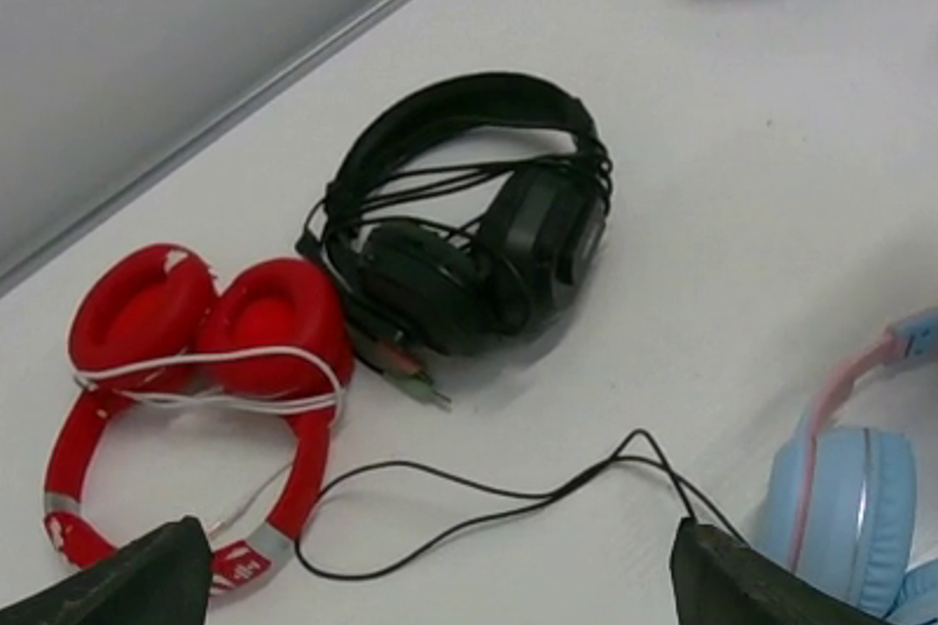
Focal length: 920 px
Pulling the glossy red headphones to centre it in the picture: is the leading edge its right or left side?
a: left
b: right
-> b
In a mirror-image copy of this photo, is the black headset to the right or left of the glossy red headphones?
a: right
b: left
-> b
